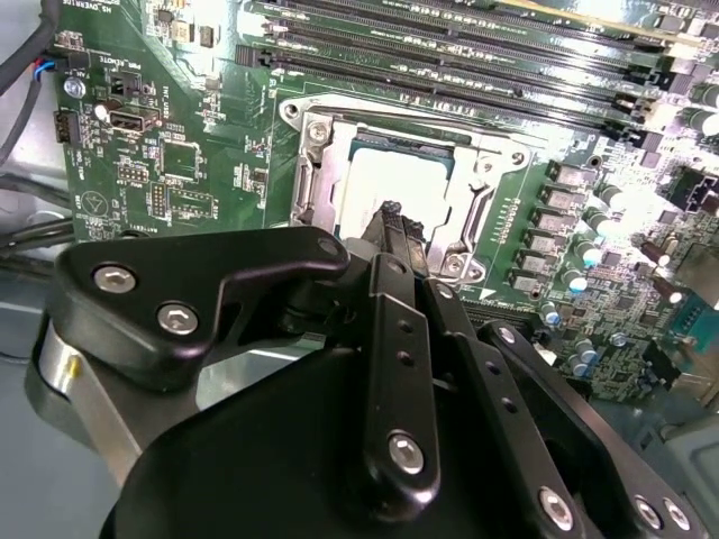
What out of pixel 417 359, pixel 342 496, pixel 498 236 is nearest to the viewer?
pixel 342 496

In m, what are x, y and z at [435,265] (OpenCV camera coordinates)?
(0.035, -0.001, 0.202)

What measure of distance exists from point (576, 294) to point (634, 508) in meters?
0.152

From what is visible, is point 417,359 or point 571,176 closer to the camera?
point 417,359

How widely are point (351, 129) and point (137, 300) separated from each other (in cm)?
12.4

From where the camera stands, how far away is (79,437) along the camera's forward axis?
0.079 metres

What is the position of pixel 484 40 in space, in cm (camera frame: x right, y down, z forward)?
(4.6, -8.3, 16.1)

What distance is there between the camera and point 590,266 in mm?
205

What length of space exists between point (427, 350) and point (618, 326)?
0.177m

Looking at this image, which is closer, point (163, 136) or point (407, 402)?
point (407, 402)

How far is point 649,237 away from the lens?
0.196 metres

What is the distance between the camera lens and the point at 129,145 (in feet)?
0.619

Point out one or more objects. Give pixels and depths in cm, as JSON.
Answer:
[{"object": "square metal socket", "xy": [310, 157], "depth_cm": 18.4}, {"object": "cpu", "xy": [382, 185], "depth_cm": 18.4}]

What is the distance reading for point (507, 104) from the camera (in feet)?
0.563

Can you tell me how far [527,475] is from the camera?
6.7cm

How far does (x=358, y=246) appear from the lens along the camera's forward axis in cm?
13.2

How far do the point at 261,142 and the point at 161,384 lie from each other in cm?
13.5

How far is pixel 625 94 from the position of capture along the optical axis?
165mm
